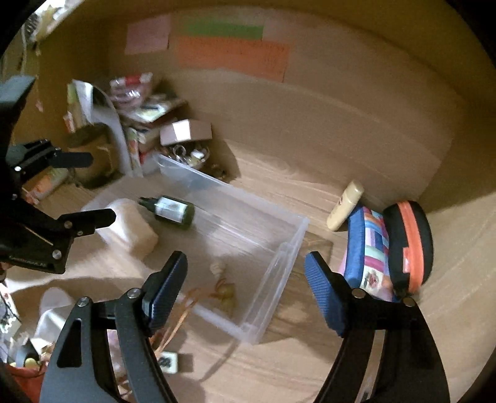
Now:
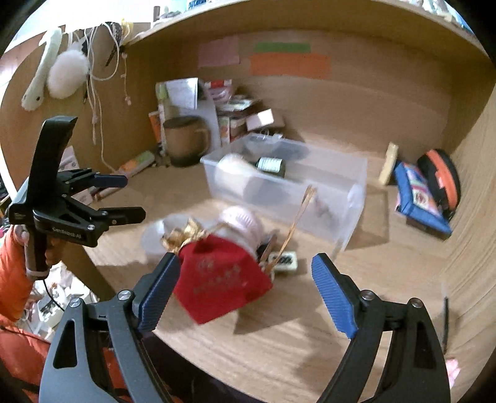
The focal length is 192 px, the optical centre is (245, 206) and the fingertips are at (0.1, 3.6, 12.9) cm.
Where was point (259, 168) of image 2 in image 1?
[157, 215]
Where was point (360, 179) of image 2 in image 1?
[292, 244]
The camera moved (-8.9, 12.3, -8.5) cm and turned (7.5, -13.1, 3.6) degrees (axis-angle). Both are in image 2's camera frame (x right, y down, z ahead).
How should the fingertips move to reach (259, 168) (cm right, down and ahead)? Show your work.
Same point in image 1: (157, 215)
Lens distortion: small
With the camera's turn undone = (157, 215) rotated by (-7.5, 13.1, -3.6) degrees = (206, 243)
Shift in y = 243 − 168 = 75 px
Pixels from centre = 243 − 206 = 37 px
Depth = (focal length × move down − pixels from centre × move ahead) ÷ shift = (192 × 12.3 − 37 × (-8.5)) ÷ 75 = (2361.6 − (-314.5)) ÷ 75 = 2676.1 ÷ 75 = 35.7 cm
Right of the camera = (x − centre x) × depth ÷ focal length = (259 − 245) × 35.7 ÷ 192 = 2.6 cm
Down from the camera = (y − centre y) × depth ÷ focal length = (168 − 206) × 35.7 ÷ 192 = -7.1 cm
From the fingertips = (right, down, depth) − fingertips = (2.6, -7.1, 35.7) − (0.1, 3.6, 12.9) = (2.5, -10.7, 22.8) cm
If I closed now, would that point be between the fingertips? no
